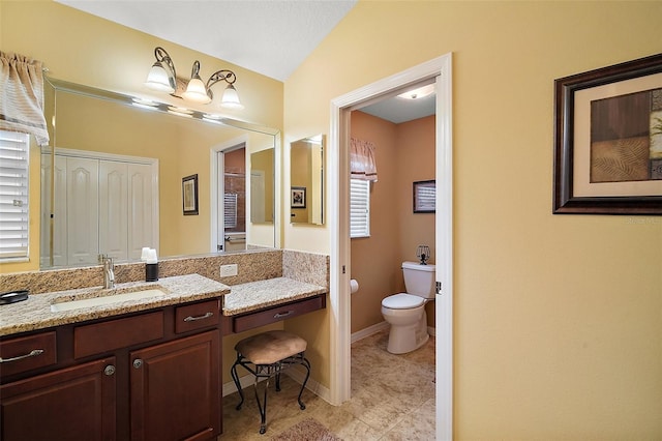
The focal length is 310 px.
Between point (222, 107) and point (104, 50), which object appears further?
point (222, 107)

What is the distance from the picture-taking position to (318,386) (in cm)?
231

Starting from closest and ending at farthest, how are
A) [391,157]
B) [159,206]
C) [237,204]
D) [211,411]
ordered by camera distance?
1. [211,411]
2. [159,206]
3. [237,204]
4. [391,157]

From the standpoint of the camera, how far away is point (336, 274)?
2166 mm

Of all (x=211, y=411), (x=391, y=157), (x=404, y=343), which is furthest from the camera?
(x=391, y=157)

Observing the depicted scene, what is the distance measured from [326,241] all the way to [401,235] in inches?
67.5

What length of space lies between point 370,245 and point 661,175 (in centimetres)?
251

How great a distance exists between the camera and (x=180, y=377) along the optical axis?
1.57 meters

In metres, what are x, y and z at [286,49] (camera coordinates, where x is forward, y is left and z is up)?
(2.25, 0.33, 1.26)

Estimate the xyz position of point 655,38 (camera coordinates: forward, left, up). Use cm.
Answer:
(107, -113, 63)

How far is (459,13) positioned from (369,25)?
605 millimetres

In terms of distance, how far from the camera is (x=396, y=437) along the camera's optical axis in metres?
1.85

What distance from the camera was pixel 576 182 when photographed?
1.23 metres

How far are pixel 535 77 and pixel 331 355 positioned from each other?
2.02 meters

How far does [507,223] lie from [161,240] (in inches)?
79.8

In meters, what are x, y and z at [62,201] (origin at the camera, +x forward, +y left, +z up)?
(1.69, 1.48, 0.11)

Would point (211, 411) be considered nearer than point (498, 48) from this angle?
No

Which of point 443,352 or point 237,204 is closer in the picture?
point 443,352

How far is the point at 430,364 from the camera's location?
2.77 m

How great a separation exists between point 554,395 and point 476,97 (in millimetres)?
1374

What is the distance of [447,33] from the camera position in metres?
1.59

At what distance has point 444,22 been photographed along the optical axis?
159 cm

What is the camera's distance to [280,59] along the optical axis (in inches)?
92.3
